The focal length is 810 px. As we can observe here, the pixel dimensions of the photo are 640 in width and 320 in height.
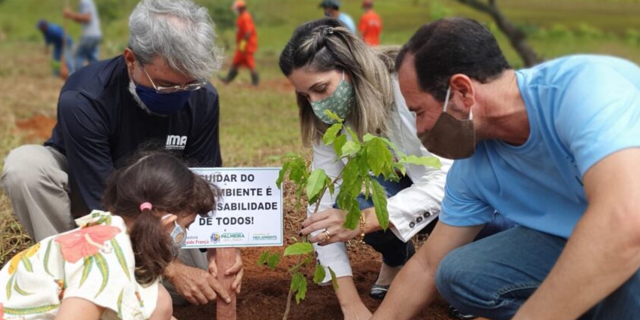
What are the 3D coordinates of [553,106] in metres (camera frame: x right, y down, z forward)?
(0.58, -0.13, 2.01)

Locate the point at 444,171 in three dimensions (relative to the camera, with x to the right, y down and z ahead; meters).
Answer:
(0.45, 0.04, 2.94)

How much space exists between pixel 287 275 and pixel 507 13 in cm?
2951

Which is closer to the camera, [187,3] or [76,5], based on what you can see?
[187,3]

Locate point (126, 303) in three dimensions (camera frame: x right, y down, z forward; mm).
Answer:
(-498, 370, 2063)

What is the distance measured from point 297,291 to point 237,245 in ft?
0.92

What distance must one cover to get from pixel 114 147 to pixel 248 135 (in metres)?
4.11

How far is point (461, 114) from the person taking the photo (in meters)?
2.13

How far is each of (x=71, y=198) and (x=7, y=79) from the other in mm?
10176

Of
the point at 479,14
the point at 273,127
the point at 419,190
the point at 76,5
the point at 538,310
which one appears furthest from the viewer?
the point at 479,14

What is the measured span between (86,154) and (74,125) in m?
0.11

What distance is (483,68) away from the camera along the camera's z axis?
2078 mm

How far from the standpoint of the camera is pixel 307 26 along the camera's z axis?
9.36ft

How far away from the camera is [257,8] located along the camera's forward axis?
2686cm

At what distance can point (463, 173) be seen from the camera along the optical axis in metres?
2.41

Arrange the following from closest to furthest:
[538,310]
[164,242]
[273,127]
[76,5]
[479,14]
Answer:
[538,310] → [164,242] → [273,127] → [76,5] → [479,14]

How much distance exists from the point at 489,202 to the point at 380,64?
0.76 metres

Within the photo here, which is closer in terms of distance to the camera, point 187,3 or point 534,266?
point 534,266

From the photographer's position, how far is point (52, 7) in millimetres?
27511

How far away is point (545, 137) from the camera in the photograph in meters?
2.08

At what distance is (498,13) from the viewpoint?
1711 centimetres

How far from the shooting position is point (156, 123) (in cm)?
311

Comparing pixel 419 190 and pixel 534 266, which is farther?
pixel 419 190
